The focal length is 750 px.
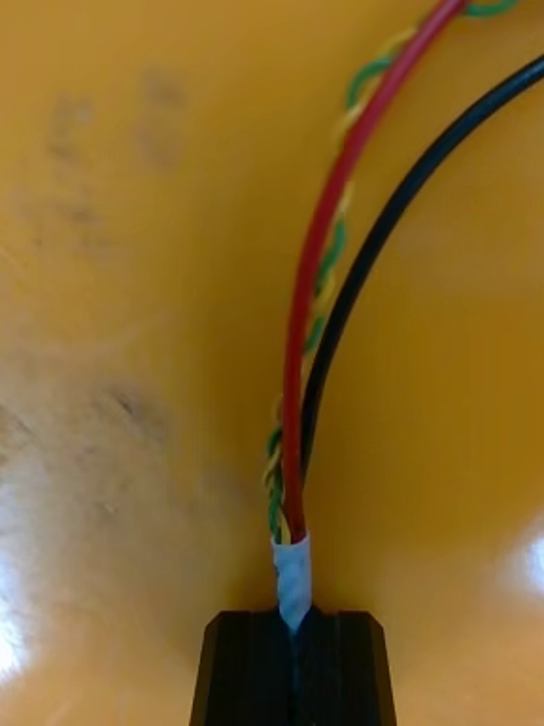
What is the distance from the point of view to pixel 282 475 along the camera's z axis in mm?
92

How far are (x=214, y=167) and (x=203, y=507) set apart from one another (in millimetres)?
44

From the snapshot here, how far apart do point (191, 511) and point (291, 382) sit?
0.077 feet

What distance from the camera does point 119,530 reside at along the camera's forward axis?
10.0 centimetres

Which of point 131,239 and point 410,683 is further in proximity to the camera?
point 410,683

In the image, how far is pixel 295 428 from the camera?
0.089m

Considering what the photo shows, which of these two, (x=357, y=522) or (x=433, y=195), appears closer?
(x=433, y=195)

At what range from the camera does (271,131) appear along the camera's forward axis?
7.5 centimetres

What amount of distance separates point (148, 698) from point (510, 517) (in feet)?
0.193

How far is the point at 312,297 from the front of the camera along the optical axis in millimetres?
83

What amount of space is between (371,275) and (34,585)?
6.3 centimetres

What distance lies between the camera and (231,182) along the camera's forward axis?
7.8cm

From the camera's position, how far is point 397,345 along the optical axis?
0.085 meters

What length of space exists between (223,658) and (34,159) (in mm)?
64

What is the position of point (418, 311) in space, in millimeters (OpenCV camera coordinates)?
(16, -6, 83)

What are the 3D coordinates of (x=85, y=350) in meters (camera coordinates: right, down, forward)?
(-0.022, -0.002, 0.088)

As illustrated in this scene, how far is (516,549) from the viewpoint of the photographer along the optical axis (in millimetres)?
97

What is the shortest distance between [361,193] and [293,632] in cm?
5.9

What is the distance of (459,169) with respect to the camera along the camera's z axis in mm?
75

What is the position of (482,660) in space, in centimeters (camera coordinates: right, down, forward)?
(2.9, 4.0, 10.6)
